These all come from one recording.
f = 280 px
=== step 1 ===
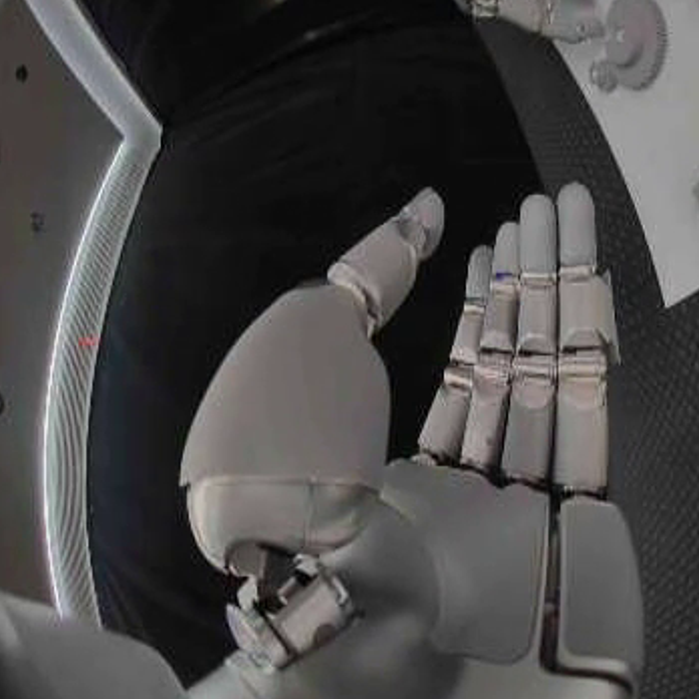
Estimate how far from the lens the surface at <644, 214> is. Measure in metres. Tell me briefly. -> That's 0.114 m.
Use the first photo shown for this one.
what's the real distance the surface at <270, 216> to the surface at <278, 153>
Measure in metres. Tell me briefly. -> Somewhere around 0.253 m.
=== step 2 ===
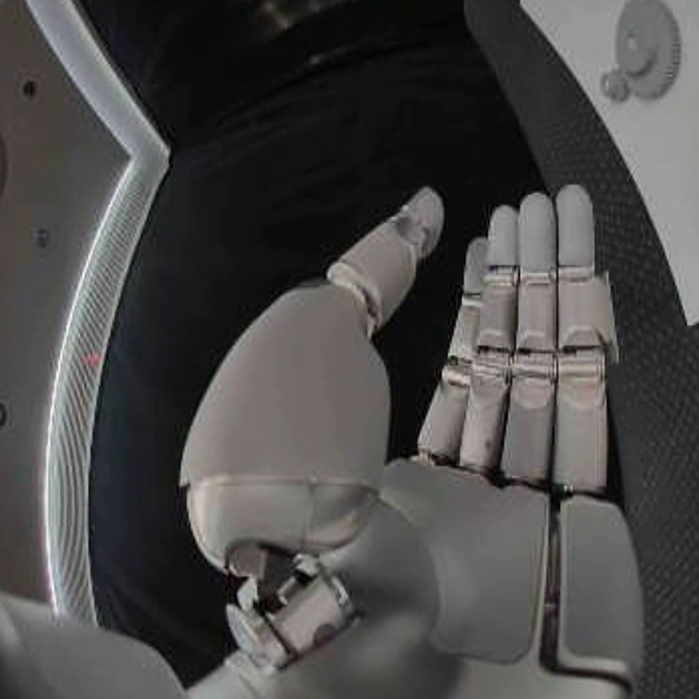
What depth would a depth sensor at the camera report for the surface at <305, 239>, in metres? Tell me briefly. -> The camera is 0.823 m from the surface at <305, 239>.
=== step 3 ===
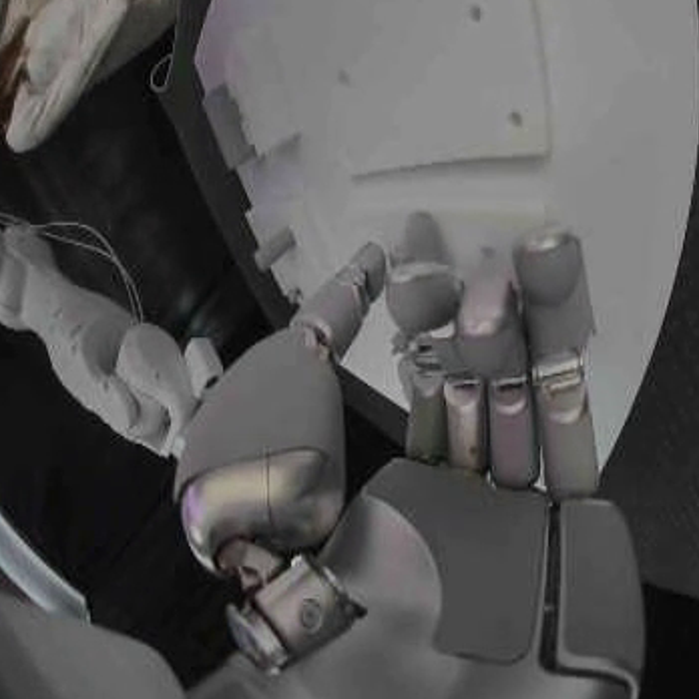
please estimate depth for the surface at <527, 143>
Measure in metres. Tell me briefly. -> Looks like 0.064 m.
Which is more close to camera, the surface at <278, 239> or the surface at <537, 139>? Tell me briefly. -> The surface at <537, 139> is the nearer one.
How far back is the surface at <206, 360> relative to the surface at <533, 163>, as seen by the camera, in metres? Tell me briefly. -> The gap is 0.229 m.
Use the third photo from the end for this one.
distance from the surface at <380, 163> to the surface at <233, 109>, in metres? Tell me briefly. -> About 1.011 m, straight-line.
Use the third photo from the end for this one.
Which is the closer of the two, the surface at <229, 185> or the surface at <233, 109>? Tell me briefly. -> The surface at <229, 185>, it seems.
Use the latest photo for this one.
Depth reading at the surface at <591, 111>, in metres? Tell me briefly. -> About 0.046 m.
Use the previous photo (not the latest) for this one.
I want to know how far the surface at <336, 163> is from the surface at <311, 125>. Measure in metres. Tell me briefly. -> About 0.293 m apart.
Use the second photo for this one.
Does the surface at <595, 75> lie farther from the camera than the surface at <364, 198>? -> No
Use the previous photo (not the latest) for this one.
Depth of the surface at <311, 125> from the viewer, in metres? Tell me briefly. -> Around 0.997 m.
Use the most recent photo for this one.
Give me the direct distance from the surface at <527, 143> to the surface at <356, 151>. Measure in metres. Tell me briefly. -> Around 0.086 m.
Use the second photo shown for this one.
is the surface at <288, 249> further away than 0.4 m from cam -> Yes
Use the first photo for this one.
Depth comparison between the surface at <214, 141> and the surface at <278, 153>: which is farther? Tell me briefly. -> the surface at <214, 141>
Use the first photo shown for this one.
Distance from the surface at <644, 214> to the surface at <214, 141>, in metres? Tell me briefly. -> Approximately 1.578 m.
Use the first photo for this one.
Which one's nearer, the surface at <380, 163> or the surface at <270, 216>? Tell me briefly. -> The surface at <380, 163> is the nearer one.
